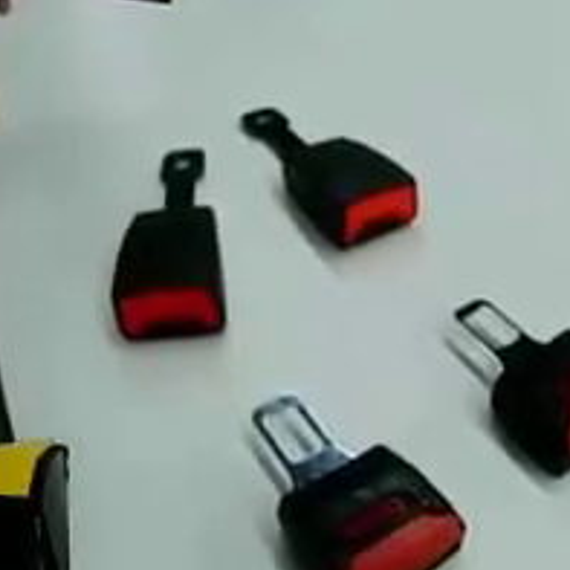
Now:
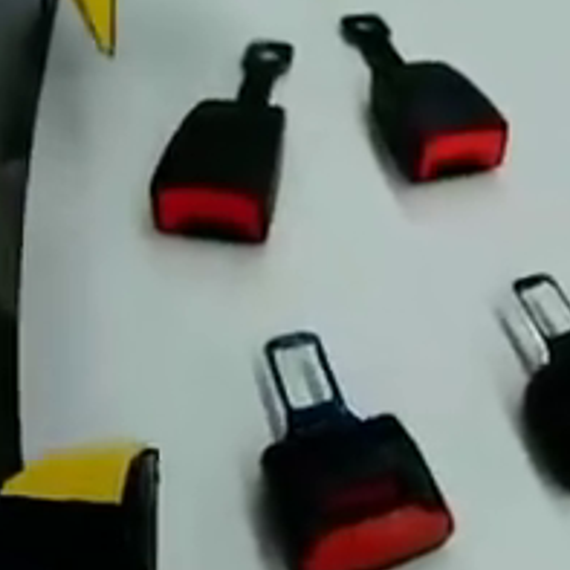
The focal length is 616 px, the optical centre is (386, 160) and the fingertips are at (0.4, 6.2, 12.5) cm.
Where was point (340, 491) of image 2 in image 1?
[355, 521]
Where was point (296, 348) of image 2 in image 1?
[280, 412]
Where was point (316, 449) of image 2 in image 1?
[322, 492]
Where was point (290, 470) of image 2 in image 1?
[305, 516]
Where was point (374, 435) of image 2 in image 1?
[370, 467]
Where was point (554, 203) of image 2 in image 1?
[473, 237]
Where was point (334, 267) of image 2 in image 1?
[291, 337]
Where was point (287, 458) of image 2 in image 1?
[299, 507]
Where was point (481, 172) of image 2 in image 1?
[401, 226]
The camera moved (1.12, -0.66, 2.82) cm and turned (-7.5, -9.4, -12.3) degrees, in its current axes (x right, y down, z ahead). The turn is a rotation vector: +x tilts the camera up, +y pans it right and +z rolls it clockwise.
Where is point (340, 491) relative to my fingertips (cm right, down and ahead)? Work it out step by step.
In image 1: (355, 521)
Lens distortion: too large to triangulate
Depth ≈ 16.1 cm
Right of the camera ≈ -1.3 cm
Down from the camera ≈ 9.7 cm
From the fingertips = (right, down, depth) - fingertips = (-1.3, 9.7, 16.1) - (0.4, 6.2, 12.5) = (-1.7, 3.5, 3.6) cm
Would closing now pinch that exact spot? no
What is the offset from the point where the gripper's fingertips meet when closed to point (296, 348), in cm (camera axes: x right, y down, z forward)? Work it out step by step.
In image 1: (280, 412)
Lens distortion: too large to triangulate
Depth ≈ 21.9 cm
Right of the camera ≈ -3.3 cm
Down from the camera ≈ 7.0 cm
From the fingertips = (right, down, depth) - fingertips = (-3.3, 7.0, 21.9) - (0.4, 6.2, 12.5) = (-3.7, 0.8, 9.4) cm
Would closing now pinch that exact spot? no
